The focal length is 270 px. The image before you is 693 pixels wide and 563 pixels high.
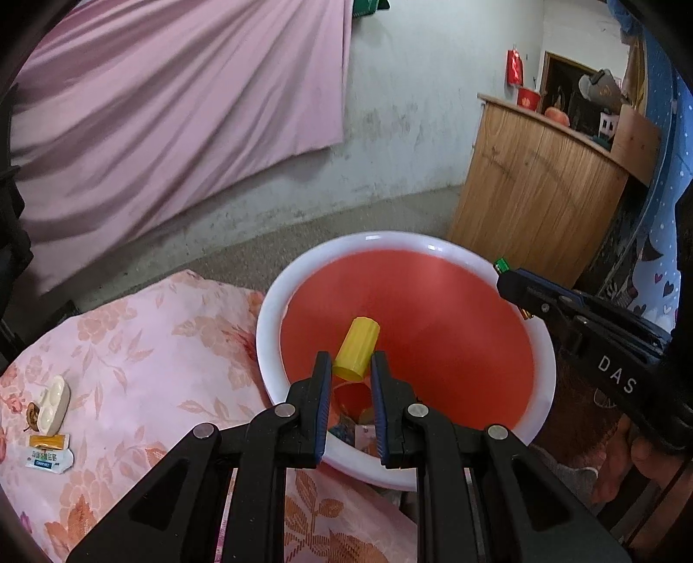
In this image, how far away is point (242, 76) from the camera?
58.3 centimetres

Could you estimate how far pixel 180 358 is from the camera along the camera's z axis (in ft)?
0.51

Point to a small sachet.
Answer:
(47,453)

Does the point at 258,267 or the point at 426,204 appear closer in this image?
the point at 258,267

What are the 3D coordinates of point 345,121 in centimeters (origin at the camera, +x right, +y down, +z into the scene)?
(-0.8, -75.5, 100.0)

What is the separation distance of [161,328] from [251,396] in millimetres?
95

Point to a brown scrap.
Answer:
[32,415]

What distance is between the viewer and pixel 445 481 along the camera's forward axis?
0.05 m

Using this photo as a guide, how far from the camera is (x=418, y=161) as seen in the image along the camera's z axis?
1.45 metres

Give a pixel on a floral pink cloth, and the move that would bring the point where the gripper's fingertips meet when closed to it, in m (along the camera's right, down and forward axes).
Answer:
(143,346), offset (-0.157, 0.007, 0.027)

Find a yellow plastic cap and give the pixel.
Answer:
[355, 348]

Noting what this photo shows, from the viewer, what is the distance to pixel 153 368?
0.15 meters

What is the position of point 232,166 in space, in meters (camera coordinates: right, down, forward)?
(-0.399, -0.439, 0.783)

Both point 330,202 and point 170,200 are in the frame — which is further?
point 330,202

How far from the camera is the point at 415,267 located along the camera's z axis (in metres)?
0.31

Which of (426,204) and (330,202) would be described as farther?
(426,204)

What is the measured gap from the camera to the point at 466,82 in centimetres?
121.1

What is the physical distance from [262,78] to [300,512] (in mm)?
1006

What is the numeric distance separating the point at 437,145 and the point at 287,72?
1129 millimetres

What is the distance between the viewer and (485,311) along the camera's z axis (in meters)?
0.28

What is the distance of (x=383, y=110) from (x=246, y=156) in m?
0.72
